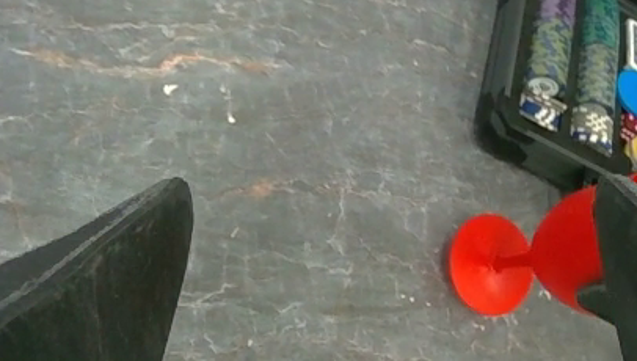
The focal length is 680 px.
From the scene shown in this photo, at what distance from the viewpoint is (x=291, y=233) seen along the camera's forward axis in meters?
0.483

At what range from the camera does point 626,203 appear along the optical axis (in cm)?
12.4

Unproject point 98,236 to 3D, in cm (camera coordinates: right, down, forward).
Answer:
(-3.4, 0.8, 11.3)

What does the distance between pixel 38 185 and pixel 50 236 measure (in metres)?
0.033

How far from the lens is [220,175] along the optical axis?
481 millimetres

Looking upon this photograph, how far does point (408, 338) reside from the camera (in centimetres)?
48.4

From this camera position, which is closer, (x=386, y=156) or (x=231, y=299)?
(x=231, y=299)

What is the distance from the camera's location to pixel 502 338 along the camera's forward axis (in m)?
0.510

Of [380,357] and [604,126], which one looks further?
[604,126]

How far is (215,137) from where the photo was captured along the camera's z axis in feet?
1.610

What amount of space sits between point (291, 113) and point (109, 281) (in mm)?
412

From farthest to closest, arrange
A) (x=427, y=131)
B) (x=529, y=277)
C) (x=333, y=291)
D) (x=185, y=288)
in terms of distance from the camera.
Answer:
(x=427, y=131) → (x=529, y=277) → (x=333, y=291) → (x=185, y=288)

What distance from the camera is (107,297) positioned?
0.366ft

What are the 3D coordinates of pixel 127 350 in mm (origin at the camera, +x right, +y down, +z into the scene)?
(-31, 28, 120)

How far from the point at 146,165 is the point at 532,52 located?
0.326m

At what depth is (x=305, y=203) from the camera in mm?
496

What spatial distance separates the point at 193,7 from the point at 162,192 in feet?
1.360

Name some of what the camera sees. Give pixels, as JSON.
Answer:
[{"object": "glass", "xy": [490, 266]}]
